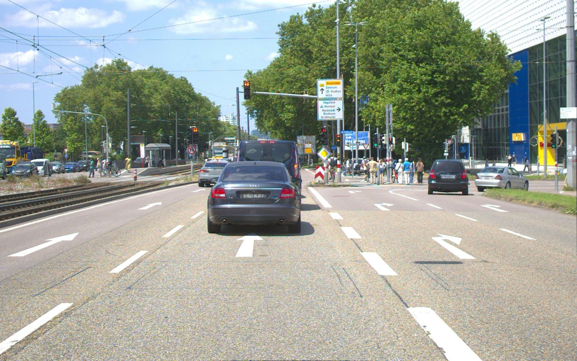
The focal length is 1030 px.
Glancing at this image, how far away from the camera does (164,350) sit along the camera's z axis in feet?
26.7

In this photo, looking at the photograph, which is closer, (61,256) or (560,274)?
(560,274)

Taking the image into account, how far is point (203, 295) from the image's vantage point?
11396 millimetres

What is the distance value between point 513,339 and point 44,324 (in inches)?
163

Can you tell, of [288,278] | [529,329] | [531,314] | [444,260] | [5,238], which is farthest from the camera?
[5,238]

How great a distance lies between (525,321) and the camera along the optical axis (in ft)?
31.8

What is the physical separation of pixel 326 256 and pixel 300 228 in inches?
161

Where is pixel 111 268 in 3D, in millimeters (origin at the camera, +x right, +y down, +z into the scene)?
(-2361, 1228, 13915)

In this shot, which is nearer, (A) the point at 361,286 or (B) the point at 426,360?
(B) the point at 426,360

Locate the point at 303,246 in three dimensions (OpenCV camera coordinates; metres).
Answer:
(0.30, 1.17, 17.49)

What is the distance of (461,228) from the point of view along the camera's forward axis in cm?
2249

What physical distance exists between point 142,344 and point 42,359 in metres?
0.98

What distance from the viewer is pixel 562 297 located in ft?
37.5

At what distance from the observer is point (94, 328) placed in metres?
9.05

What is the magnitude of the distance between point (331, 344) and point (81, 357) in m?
2.01

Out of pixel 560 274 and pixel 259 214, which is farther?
pixel 259 214

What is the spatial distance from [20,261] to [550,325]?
828 centimetres

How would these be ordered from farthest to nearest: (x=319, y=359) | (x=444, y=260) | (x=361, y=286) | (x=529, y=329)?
(x=444, y=260), (x=361, y=286), (x=529, y=329), (x=319, y=359)

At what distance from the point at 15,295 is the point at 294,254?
575 cm

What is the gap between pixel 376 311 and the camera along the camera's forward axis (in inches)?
402

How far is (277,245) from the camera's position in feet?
58.3

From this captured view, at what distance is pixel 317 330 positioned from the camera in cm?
909

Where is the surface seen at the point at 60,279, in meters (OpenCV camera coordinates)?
(-2.78, 1.25, 12.66)
